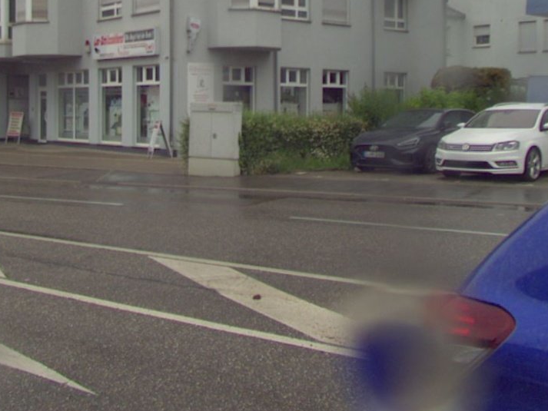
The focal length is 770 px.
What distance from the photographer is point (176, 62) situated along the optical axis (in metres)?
21.5

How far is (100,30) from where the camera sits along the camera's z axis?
2417cm

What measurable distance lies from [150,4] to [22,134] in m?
8.64

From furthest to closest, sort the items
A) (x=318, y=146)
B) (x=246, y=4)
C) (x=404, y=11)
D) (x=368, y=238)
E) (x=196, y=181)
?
(x=404, y=11), (x=246, y=4), (x=318, y=146), (x=196, y=181), (x=368, y=238)

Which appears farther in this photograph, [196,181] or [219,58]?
[219,58]

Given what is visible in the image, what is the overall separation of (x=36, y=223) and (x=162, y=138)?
39.2 feet

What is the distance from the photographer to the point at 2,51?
25.6 m

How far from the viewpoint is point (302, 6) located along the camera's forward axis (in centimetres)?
2559

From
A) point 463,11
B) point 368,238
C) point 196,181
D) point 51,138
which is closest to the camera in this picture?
point 368,238

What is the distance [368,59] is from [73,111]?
34.8ft

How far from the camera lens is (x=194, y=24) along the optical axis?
21568 mm

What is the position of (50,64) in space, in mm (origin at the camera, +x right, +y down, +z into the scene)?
(-7995, -4862, 26406)

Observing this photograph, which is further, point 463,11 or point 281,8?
point 463,11

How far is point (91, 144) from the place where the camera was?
2498 centimetres

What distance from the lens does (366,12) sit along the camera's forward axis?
27.3 meters

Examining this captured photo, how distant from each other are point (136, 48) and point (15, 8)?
5.58 m

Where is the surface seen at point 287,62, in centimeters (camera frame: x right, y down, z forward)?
(42, -447, 2463)

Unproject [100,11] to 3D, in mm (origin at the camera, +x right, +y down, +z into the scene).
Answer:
(-5678, -6167, 24262)

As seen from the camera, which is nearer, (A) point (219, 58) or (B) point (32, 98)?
(A) point (219, 58)

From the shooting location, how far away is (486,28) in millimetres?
40755

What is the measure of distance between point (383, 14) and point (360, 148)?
1232cm

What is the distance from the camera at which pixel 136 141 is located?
76.8 ft

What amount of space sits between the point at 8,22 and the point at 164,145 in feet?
27.3
